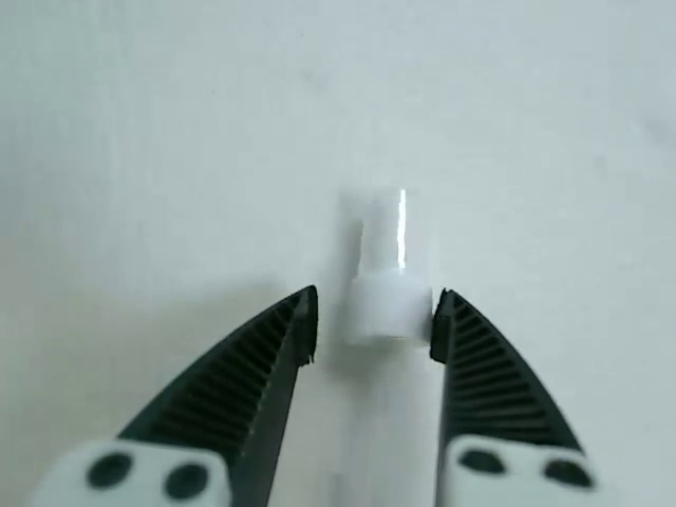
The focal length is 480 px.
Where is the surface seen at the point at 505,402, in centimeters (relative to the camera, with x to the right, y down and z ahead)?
(3.3, 2.9, 9.1)

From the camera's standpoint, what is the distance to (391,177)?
0.542 ft

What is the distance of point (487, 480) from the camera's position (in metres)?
0.07

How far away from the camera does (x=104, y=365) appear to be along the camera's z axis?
5.49 inches

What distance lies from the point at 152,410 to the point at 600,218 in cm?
15.5

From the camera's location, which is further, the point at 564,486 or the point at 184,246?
the point at 184,246

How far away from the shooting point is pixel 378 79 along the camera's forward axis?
17.7 cm

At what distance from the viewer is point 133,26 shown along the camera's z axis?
173 mm

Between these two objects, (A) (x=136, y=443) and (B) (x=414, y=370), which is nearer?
(A) (x=136, y=443)

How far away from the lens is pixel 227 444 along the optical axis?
8.4cm

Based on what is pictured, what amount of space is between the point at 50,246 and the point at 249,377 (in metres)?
0.09

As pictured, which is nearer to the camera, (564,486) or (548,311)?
(564,486)

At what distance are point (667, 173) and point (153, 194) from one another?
18.1 cm

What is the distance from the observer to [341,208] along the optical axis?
0.16 m

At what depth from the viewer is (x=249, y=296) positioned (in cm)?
14.9

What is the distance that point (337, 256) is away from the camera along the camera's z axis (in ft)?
0.51

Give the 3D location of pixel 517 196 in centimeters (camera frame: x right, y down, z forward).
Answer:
(6.4, -1.8, 16.7)

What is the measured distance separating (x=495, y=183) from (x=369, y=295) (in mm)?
65

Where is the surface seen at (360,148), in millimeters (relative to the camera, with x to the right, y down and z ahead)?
(10, -35, 167)

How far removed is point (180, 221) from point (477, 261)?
0.10 metres

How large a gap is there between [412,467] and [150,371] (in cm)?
8.0
